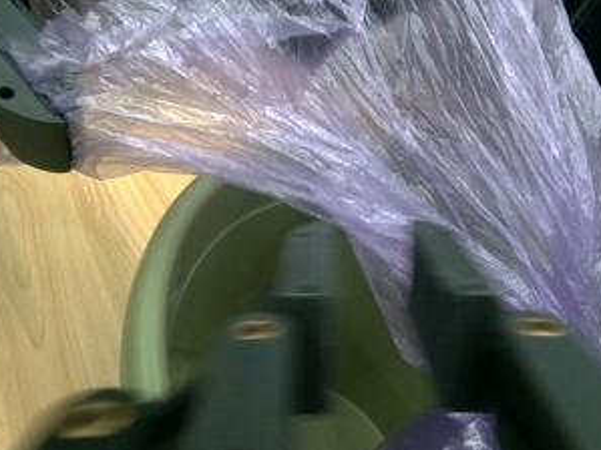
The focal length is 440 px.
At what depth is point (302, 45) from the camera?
0.417 ft

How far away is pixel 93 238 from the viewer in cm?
36.3

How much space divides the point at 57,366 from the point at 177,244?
227mm

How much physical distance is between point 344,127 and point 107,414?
9.6 cm

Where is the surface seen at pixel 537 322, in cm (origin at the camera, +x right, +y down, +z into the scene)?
(3.7, 1.5, 6.6)

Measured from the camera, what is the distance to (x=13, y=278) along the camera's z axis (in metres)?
0.316

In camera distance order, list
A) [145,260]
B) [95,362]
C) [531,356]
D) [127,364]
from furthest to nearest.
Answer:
[95,362], [145,260], [127,364], [531,356]

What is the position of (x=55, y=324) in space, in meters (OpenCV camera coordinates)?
(-0.162, 0.066, 0.301)

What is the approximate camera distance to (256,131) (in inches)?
4.79

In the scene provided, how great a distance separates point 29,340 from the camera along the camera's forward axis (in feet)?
0.947

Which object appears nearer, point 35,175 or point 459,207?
point 459,207

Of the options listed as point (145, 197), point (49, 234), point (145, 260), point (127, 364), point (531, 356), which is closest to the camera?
point (531, 356)

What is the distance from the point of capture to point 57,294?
317mm

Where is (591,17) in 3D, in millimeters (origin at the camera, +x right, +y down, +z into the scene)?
(1176, -841, 1670)

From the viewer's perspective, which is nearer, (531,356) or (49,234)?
(531,356)

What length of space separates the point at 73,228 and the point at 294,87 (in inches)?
11.80

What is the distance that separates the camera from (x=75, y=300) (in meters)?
0.319

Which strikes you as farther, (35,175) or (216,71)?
(35,175)

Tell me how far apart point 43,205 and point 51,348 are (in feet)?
0.440

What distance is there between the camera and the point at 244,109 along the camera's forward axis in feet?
0.407

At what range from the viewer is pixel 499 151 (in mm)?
117

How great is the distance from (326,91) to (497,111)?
49 millimetres

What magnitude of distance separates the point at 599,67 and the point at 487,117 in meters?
1.936
